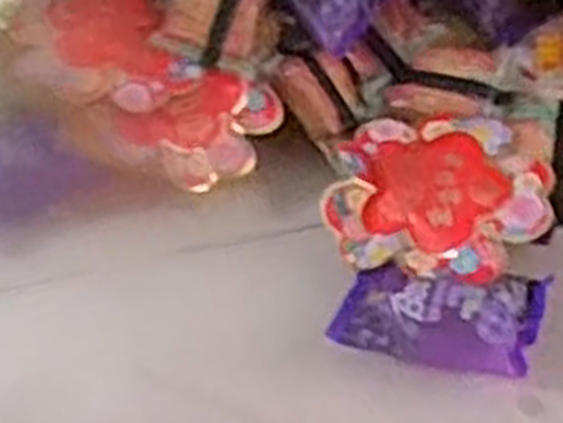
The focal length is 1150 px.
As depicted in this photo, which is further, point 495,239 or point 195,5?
point 195,5

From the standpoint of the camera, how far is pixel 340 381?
17.85 inches

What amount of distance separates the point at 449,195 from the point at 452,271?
3.6cm

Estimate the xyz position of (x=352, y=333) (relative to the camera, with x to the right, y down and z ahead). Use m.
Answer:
(0.029, 0.049, 0.469)

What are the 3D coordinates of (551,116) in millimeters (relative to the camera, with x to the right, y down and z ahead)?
(125, -44, 537)

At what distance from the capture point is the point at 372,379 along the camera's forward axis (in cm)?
45.3

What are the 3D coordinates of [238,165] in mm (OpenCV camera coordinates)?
(-20, -22, 535)

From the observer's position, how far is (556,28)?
0.566 meters

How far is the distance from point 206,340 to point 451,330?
3.90 inches

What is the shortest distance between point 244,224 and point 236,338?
0.069 meters

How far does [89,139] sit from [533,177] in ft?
0.654

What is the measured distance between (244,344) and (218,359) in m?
0.013

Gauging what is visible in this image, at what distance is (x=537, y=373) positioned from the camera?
0.471m

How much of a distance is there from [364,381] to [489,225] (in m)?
0.092

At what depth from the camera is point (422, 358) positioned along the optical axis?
0.459 metres

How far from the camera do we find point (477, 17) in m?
0.574

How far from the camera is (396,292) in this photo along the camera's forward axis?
1.580 ft

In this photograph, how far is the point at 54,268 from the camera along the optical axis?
0.510m

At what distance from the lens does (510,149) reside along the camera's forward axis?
525 millimetres

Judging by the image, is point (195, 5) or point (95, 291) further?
point (195, 5)
